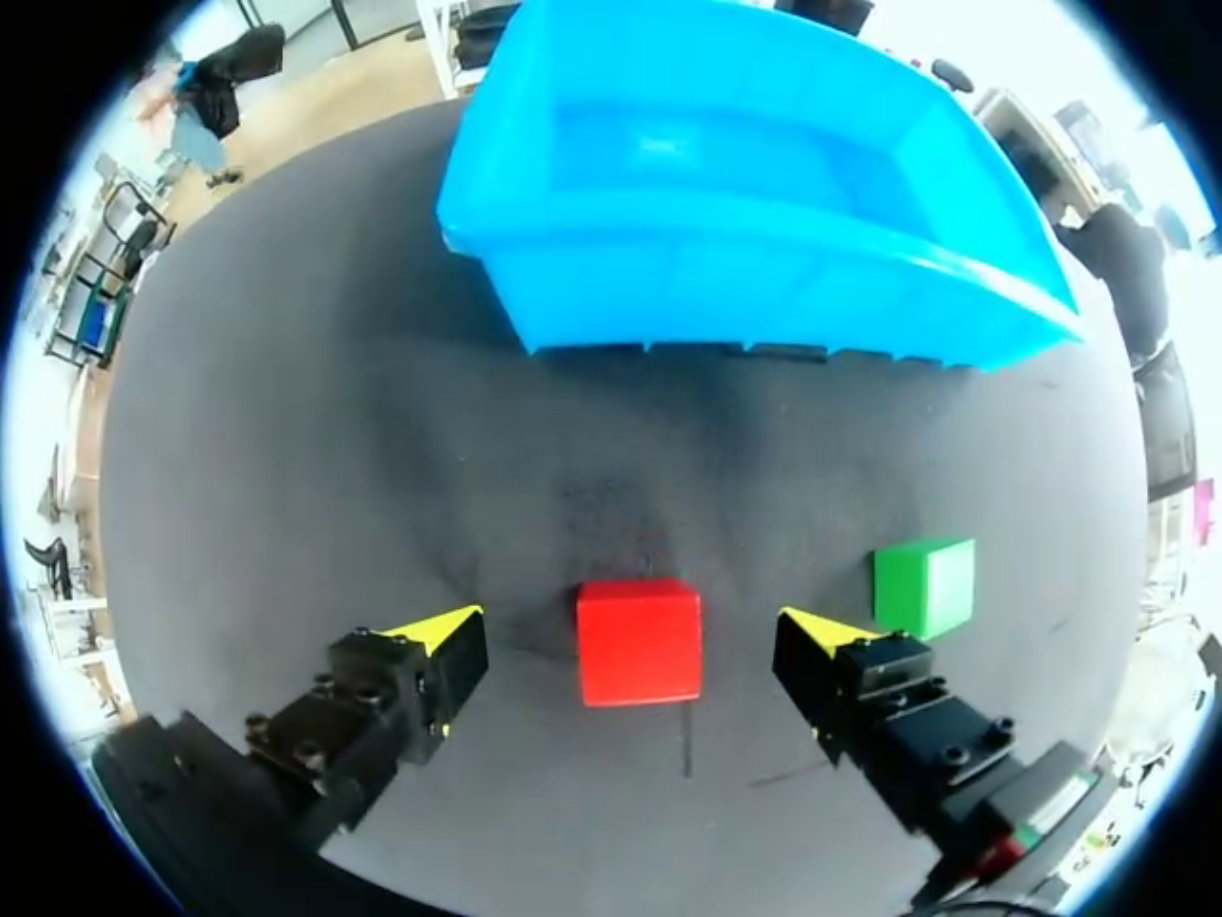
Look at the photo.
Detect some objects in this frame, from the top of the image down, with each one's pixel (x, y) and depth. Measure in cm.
- green cube: [925, 589]; 9.7 cm
- red cube: [638, 640]; 9.1 cm

